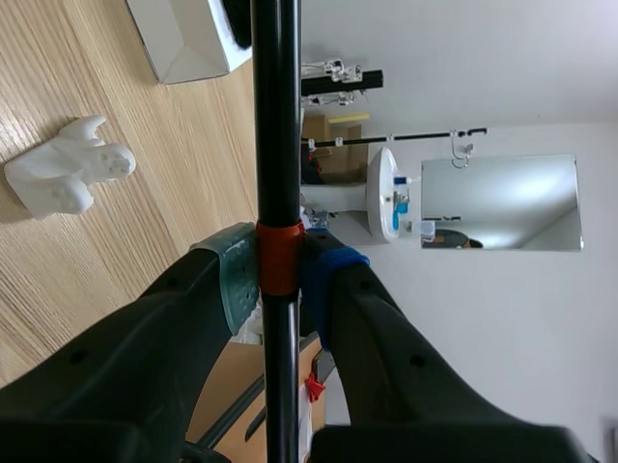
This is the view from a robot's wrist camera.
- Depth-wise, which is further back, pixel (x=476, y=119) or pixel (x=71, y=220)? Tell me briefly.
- Comparing pixel (x=476, y=119) with pixel (x=71, y=220), the object at greater depth is pixel (x=476, y=119).
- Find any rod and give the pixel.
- (x=278, y=116)
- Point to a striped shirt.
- I can't answer that: there isn't a striped shirt in the photo.
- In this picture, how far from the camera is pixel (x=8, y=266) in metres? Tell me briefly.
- The estimated depth of pixel (x=8, y=266) from the camera is 0.24 m.
